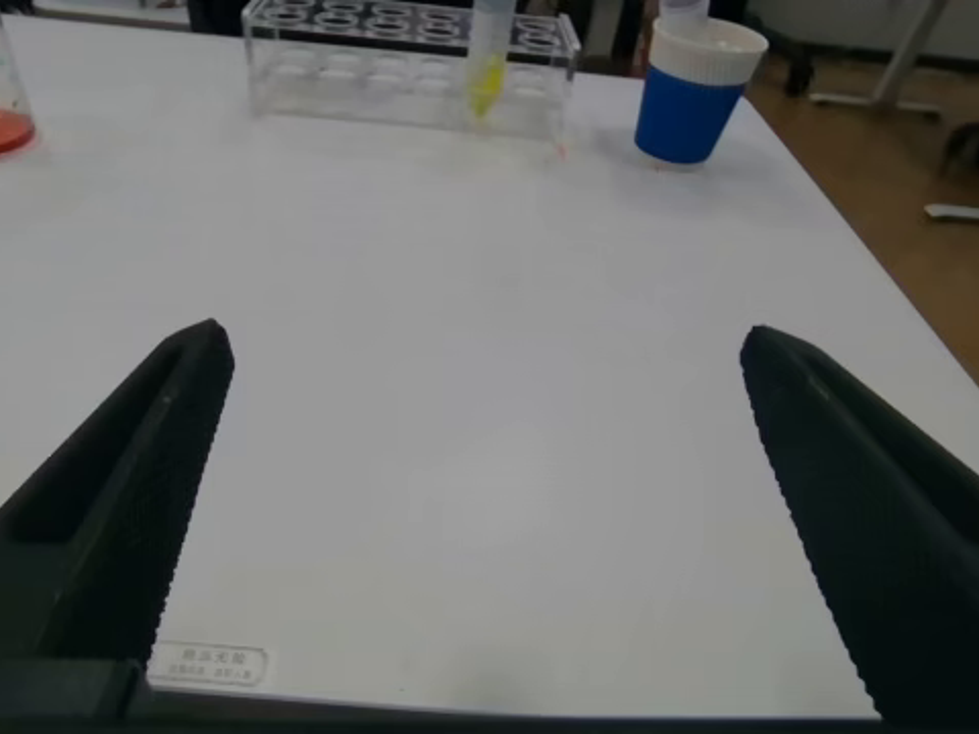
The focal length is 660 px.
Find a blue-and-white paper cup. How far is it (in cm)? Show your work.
Location: (702, 64)
Edge pixels: (646, 83), (736, 98)
Apparent size = sqrt((736 - 646)^2 + (98 - 83)^2) = 91 px
Real size ≈ 6.2 cm
Distance from the camera = focal length * real size / apparent size = 660 * 6.2 / 91 = 45.0 cm
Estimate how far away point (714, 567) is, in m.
0.251
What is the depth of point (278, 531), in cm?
24.7
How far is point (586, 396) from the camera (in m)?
0.314
